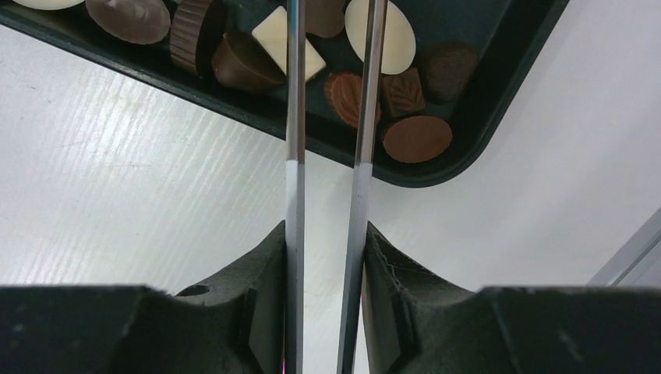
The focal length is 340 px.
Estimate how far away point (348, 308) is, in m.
0.116
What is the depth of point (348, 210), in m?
0.202
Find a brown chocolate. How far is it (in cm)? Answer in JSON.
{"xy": [416, 138], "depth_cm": 17.3}
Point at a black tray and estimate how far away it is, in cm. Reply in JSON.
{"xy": [503, 27], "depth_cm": 17.1}
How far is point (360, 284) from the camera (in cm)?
11.5
